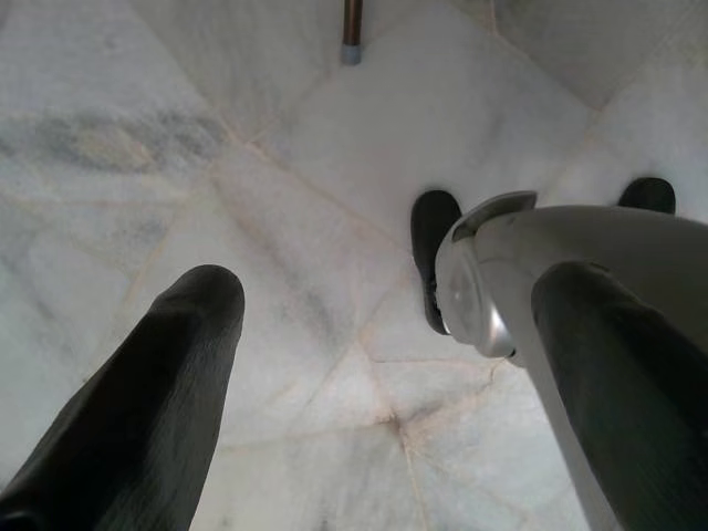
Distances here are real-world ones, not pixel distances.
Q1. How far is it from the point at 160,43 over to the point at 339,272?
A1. 37.4 centimetres

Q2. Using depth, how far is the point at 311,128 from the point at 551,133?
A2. 30.4 centimetres

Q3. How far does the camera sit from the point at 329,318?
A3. 61.4 centimetres

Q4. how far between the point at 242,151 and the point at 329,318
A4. 24.9 centimetres

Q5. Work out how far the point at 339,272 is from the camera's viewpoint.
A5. 60.2 centimetres

